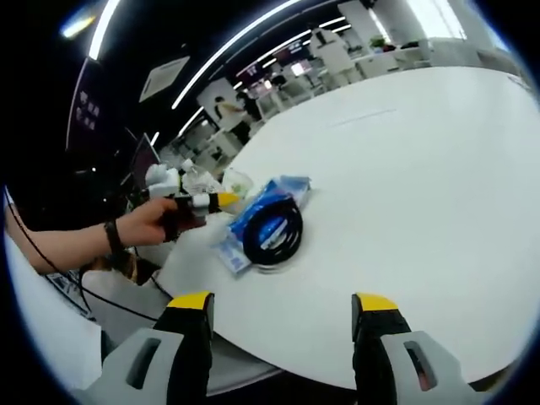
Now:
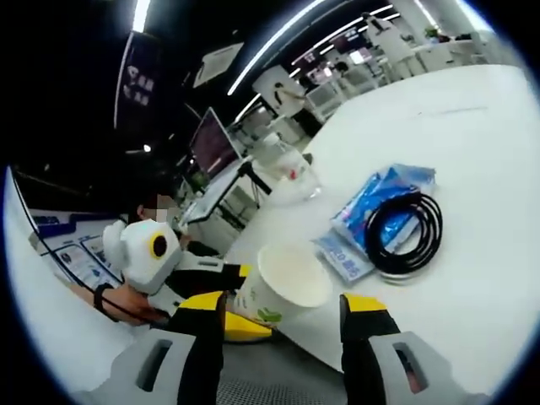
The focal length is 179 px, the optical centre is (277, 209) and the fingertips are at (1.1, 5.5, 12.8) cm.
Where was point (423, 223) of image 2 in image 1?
[290, 224]
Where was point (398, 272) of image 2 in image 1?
[269, 263]
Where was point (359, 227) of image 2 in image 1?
[241, 231]
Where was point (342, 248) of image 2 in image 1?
[232, 248]
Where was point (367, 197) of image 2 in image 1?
[254, 205]
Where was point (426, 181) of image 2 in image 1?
[301, 188]
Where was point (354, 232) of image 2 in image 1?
[238, 236]
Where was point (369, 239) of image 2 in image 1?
[246, 240]
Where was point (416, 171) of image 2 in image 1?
[293, 180]
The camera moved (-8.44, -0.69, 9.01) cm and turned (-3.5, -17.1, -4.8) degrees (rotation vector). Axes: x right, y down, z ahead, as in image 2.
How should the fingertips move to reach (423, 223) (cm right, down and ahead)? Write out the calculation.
Same point in image 1: (290, 224)
Lens distortion: too large to triangulate
Estimated depth ≈ 17.2 cm
Right of the camera ≈ 18.7 cm
Down from the camera ≈ 1.7 cm
Offset = (right, down, depth) - fingertips = (18.7, 1.7, 17.2) - (1.1, 5.5, 12.8) = (17.6, -3.8, 4.4) cm
If I closed now, would that point be between the fingertips? no
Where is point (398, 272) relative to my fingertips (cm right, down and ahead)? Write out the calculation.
Same point in image 1: (269, 263)
Lens distortion: too large to triangulate
Estimated depth ≈ 16.3 cm
Right of the camera ≈ 13.9 cm
Down from the camera ≈ 7.2 cm
Offset = (right, down, depth) - fingertips = (13.9, 7.2, 16.3) - (1.1, 5.5, 12.8) = (12.8, 1.7, 3.5) cm
If I closed now, would that point be between the fingertips? no
